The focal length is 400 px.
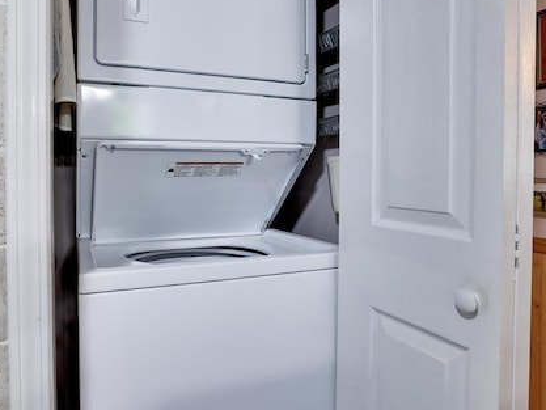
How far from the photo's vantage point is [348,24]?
1.27m

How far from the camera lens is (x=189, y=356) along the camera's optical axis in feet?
3.80

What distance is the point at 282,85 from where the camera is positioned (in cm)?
155

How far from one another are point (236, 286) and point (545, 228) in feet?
6.77

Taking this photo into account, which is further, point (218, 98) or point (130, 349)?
point (218, 98)

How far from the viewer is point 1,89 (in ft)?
2.85

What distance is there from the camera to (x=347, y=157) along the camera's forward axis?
1304 millimetres

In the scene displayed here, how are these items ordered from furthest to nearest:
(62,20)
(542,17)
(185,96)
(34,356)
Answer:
(542,17) > (185,96) > (62,20) > (34,356)

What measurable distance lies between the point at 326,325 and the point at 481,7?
1020mm

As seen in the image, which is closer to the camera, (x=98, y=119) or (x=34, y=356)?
(x=34, y=356)

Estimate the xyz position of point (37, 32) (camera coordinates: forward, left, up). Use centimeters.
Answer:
(80, 52, 38)

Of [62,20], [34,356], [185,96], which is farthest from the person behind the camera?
[185,96]

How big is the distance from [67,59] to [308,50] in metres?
0.92

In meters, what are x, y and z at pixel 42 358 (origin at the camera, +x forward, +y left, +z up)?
(0.87, 0.52, -0.35)

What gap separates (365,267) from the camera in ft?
4.18

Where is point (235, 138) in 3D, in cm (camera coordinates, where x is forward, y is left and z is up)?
(145, 14, 25)

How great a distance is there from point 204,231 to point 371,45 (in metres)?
0.97

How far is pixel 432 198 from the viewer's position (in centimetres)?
105

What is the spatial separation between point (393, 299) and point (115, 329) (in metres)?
0.76

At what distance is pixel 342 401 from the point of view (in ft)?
4.61

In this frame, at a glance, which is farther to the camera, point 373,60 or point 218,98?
point 218,98

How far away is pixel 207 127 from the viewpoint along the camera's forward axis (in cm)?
140

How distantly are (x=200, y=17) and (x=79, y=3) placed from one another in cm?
41
